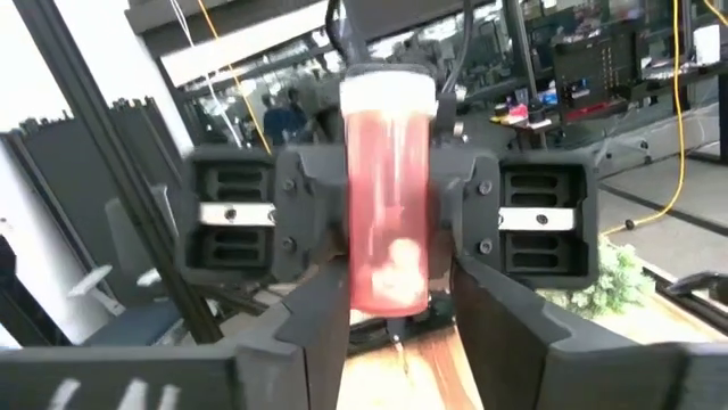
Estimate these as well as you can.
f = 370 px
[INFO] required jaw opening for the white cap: 1.1 centimetres
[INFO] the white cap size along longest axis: 2.6 centimetres
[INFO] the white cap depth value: 9.5 centimetres
